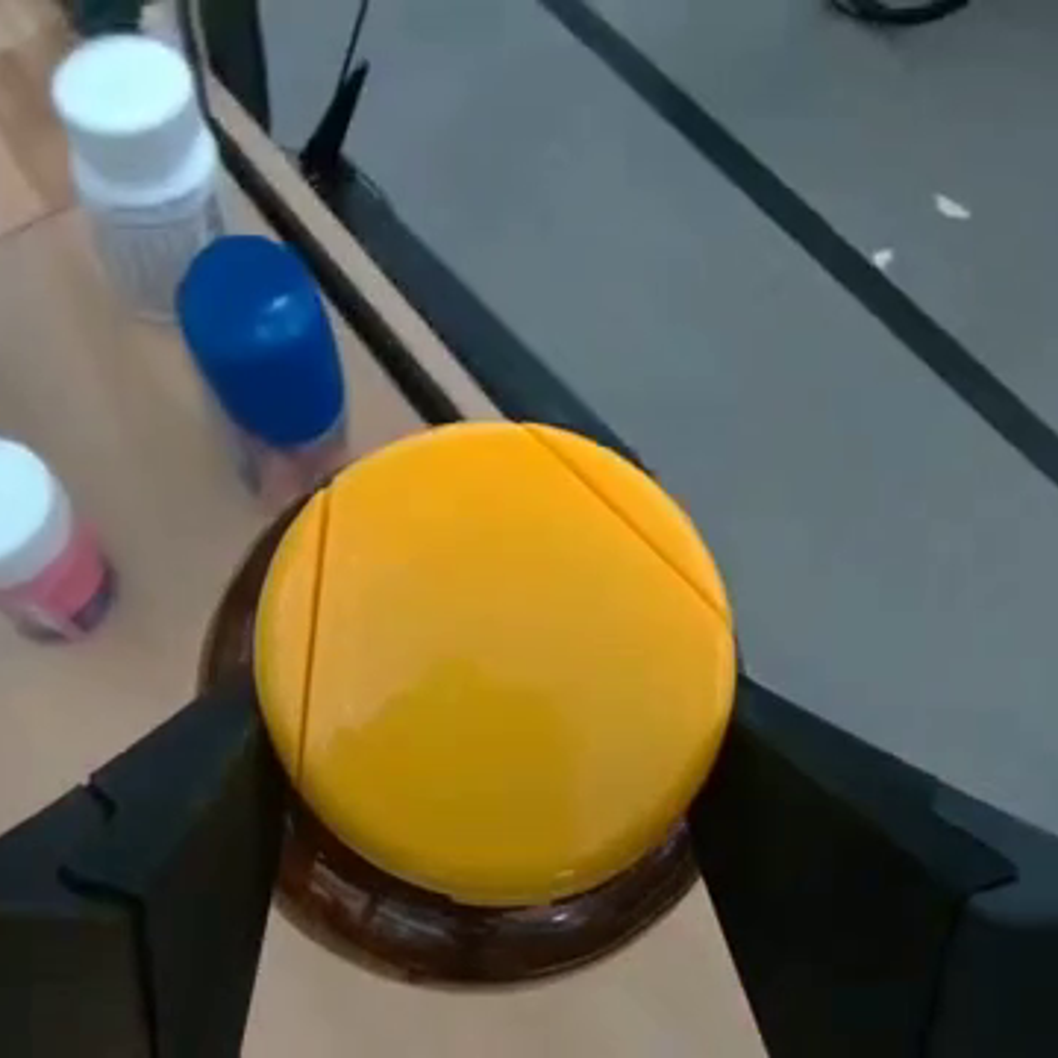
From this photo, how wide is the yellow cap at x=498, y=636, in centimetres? 4.7 cm
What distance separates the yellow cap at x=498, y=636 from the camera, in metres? 0.093 m
